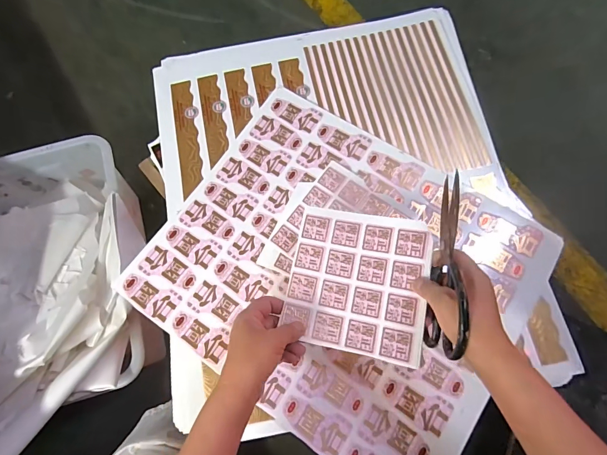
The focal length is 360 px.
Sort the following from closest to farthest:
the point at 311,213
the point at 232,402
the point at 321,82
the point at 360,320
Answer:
the point at 232,402 → the point at 360,320 → the point at 311,213 → the point at 321,82

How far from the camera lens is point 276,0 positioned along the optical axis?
1313mm

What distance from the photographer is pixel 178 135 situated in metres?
0.59

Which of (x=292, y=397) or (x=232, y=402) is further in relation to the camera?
(x=292, y=397)

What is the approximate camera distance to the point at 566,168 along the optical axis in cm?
132.0

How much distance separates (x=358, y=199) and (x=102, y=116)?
1.03m

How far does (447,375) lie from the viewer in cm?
48.6

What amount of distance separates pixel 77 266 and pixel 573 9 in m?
1.80

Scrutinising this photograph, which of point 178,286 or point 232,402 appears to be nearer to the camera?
point 232,402

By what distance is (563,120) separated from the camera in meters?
1.33

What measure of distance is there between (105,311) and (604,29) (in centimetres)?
174.0

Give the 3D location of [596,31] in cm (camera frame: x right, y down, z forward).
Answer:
(99.4, -66.9, 132.4)

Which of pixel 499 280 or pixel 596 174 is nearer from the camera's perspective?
pixel 499 280

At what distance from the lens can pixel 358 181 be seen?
1.861 feet

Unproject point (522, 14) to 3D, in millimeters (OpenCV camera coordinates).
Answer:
(857, -843, 1502)

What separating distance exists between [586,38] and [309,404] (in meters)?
1.59

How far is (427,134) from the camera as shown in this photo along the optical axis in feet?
1.95

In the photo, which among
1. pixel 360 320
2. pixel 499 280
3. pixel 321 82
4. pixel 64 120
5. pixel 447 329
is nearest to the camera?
pixel 447 329

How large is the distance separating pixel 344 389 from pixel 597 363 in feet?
2.35

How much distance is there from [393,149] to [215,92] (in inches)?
12.55

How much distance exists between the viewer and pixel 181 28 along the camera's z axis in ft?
4.21

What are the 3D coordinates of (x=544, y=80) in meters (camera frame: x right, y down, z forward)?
(0.885, -0.544, 1.414)

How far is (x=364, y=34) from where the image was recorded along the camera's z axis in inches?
25.84
